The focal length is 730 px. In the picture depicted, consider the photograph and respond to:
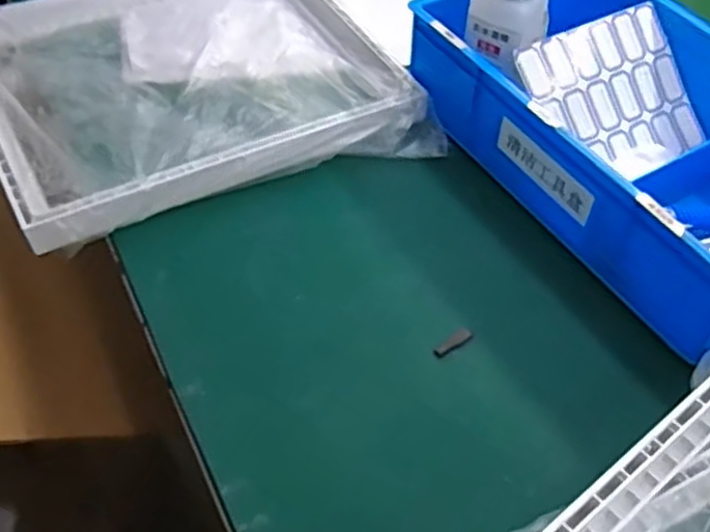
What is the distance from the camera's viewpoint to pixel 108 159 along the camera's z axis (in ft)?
1.874

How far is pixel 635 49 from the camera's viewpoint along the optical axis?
0.587 meters

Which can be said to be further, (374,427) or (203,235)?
(203,235)

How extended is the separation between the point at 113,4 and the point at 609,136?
0.468 m

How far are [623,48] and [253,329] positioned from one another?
1.219 feet

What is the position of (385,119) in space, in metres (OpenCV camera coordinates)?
(0.025, -0.117, 0.592)

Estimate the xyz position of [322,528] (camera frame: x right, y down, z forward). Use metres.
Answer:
(-0.018, 0.146, 0.399)

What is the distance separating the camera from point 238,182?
558mm

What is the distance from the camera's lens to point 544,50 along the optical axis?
0.560 metres

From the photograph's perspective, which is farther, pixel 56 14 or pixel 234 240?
pixel 56 14

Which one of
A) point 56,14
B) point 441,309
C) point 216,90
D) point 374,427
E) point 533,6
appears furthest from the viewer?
point 56,14

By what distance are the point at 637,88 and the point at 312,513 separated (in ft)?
1.381

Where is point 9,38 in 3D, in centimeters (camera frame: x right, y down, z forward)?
(-30.2, -19.8, 68.0)

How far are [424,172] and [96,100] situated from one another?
0.894 ft

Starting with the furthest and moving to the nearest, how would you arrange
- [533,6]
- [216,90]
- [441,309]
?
[216,90] → [533,6] → [441,309]

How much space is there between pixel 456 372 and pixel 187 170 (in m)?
0.244

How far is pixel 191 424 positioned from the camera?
0.438 m

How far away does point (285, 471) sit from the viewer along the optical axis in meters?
0.419

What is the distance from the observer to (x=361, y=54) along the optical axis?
656mm

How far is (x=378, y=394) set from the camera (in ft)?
1.493

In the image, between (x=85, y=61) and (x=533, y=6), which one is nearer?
(x=533, y=6)

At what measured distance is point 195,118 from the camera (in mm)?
578

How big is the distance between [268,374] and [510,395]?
154 mm
